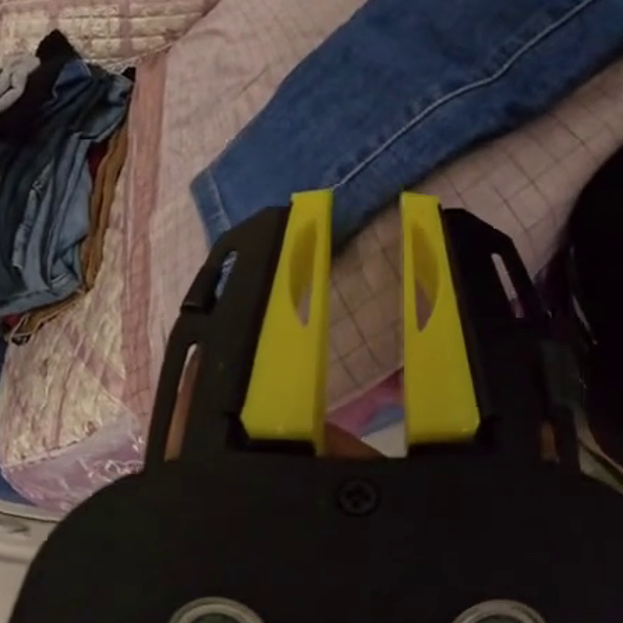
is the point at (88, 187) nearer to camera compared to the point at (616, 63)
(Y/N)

N

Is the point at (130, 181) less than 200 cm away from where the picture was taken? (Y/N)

Y

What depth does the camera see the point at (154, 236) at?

Around 82.2 cm

